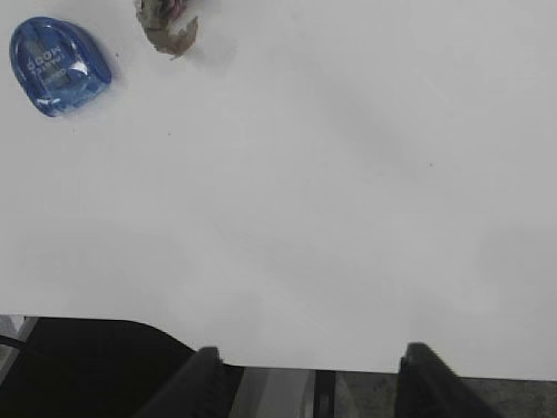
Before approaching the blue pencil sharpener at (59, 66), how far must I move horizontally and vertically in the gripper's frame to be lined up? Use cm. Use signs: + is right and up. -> -10.8, 4.5
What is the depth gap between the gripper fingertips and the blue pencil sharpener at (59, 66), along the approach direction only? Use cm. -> 16.1
